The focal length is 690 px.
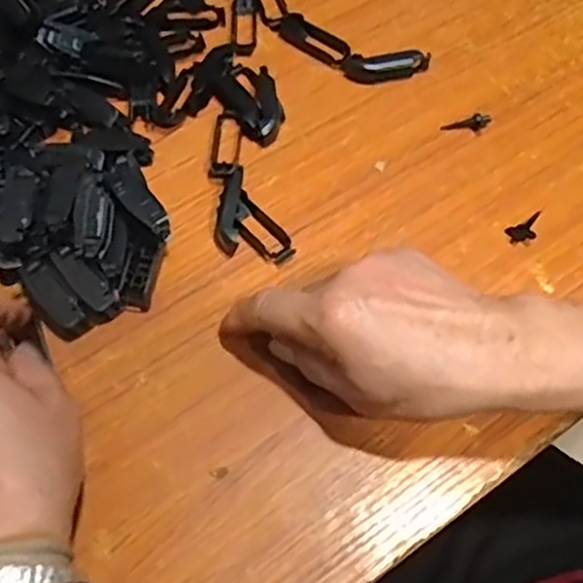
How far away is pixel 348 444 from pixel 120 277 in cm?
15.5

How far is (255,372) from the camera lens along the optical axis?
0.379 metres

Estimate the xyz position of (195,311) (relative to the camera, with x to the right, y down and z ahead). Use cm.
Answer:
(-5.5, 1.1, 39.7)

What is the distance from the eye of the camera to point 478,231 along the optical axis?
1.372ft

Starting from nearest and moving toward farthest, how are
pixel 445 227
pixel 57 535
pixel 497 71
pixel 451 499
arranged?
pixel 57 535 → pixel 451 499 → pixel 445 227 → pixel 497 71

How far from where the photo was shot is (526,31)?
0.487m

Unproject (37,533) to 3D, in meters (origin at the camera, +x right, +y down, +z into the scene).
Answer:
(-0.099, 0.094, 0.272)

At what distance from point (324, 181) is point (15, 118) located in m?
0.197

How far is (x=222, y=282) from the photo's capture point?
40.5 centimetres

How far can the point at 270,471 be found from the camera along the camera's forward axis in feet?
1.172

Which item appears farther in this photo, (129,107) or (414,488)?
(129,107)

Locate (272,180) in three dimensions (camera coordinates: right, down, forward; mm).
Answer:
(-12, -70, 435)

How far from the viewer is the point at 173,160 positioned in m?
0.446

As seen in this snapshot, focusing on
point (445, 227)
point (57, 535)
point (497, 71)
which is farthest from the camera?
point (497, 71)

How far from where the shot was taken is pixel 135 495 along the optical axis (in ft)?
1.157

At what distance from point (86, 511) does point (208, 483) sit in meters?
0.062

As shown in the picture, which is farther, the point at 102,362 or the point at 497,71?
the point at 497,71

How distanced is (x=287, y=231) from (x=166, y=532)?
18.1 cm

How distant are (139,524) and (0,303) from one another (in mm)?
128

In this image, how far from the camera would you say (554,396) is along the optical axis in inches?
11.71

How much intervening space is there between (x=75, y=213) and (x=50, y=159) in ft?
0.190

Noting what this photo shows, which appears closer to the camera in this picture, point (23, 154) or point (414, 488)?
point (414, 488)

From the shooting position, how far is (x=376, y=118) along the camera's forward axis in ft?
1.482
